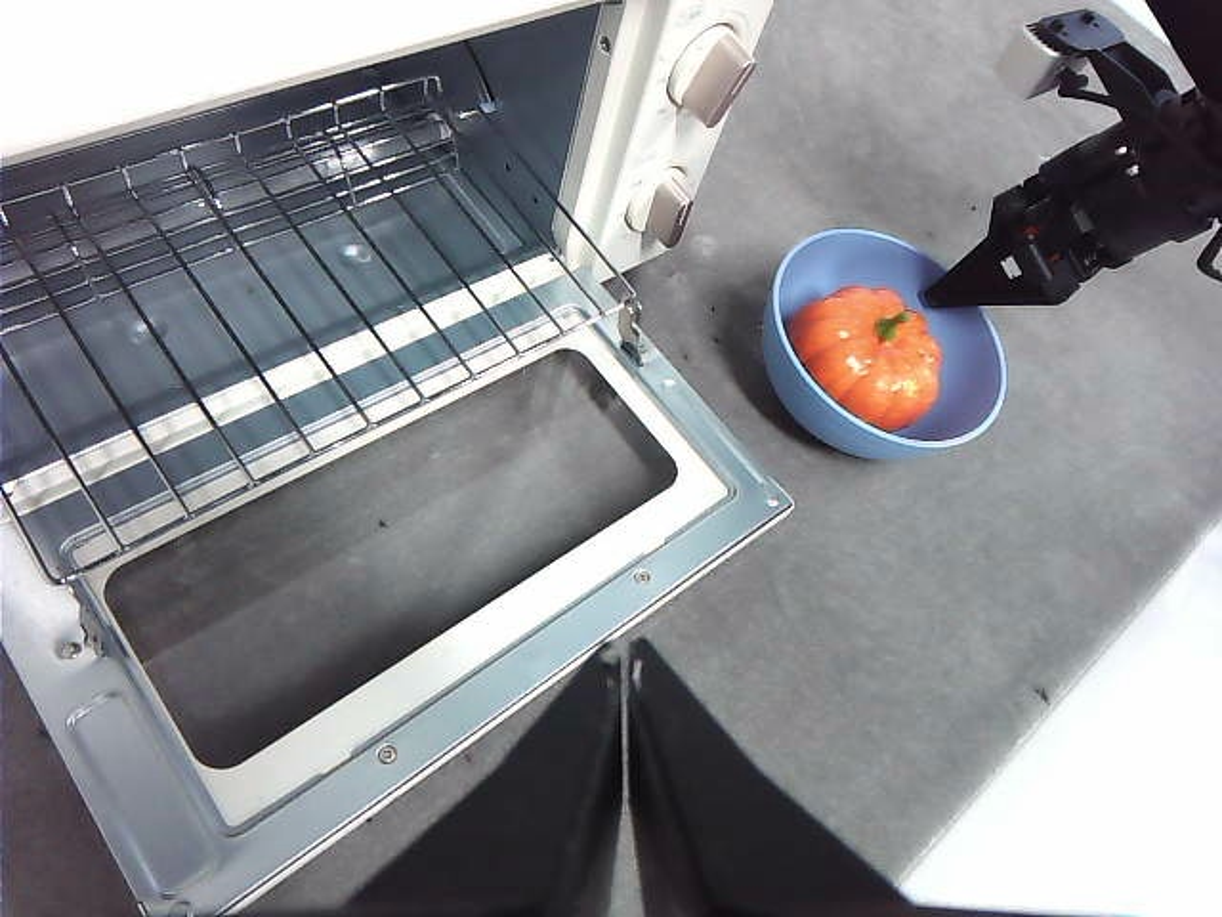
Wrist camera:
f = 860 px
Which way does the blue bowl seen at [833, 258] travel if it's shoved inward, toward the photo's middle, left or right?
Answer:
Left
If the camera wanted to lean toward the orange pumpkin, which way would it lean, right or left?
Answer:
Right
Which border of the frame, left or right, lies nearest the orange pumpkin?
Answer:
Right
